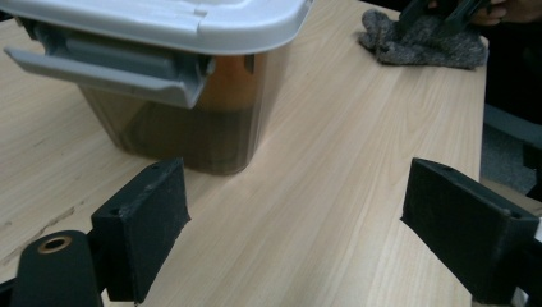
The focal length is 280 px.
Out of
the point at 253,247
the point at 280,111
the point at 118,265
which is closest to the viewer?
the point at 118,265

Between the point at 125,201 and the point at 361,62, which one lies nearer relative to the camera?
the point at 125,201

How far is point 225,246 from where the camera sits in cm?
19.1

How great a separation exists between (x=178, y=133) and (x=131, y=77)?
3.00 inches

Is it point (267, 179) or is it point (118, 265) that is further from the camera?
point (267, 179)

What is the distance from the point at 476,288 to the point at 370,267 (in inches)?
5.00

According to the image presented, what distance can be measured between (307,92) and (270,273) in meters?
0.211

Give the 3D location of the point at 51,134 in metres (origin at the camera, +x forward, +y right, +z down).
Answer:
(0.244, -0.194, -0.017)

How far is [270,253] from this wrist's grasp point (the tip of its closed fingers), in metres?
0.098

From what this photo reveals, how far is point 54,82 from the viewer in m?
0.294

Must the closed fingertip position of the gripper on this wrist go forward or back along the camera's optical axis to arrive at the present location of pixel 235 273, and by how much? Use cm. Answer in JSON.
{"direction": "forward", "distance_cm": 6.6}

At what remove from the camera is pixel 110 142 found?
0.244 m

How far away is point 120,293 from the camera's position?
0.067 metres

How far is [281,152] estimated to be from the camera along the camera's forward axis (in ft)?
0.837

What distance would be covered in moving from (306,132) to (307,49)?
0.178 meters

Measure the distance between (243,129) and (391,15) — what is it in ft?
1.547

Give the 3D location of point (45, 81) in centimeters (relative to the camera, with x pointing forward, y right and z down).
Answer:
(29.5, -24.2, -7.8)

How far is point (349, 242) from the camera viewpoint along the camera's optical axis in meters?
0.201

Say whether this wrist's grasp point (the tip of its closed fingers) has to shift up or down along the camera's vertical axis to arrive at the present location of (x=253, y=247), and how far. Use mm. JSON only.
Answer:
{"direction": "down", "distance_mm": 57}

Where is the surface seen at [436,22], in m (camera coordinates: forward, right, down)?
(0.383, 0.230, -0.183)

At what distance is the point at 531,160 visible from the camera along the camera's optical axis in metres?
1.259

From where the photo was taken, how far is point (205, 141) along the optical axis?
198 mm

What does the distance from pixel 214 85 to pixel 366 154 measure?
167 millimetres

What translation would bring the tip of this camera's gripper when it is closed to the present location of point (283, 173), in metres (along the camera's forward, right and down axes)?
(0.125, 0.001, 0.009)

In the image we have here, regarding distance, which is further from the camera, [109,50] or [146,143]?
[146,143]

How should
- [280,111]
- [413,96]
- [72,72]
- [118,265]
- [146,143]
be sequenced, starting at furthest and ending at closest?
[413,96] > [280,111] > [146,143] > [72,72] > [118,265]

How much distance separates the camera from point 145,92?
0.413 feet
